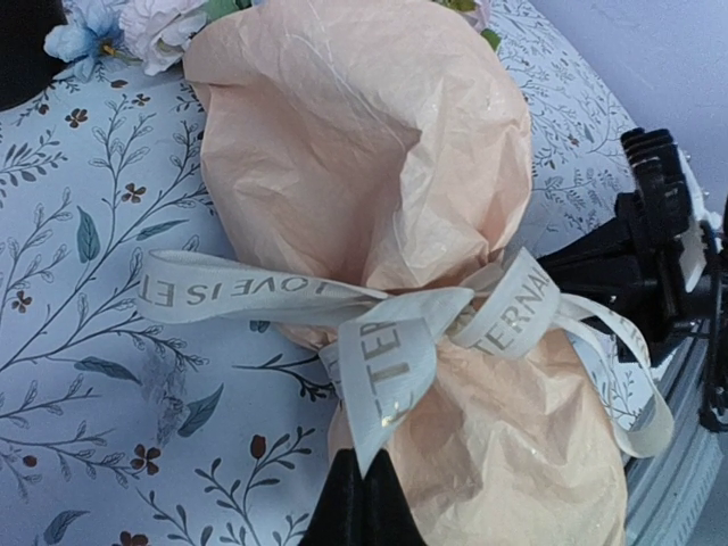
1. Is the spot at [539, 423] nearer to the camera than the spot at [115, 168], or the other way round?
spot at [539, 423]
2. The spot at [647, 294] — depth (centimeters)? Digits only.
17.5
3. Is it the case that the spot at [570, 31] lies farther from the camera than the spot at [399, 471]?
Yes
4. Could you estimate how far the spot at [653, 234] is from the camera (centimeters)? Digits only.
14.7
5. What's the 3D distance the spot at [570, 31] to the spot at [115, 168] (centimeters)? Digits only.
77.0
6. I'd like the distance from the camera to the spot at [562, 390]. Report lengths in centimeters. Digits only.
14.1
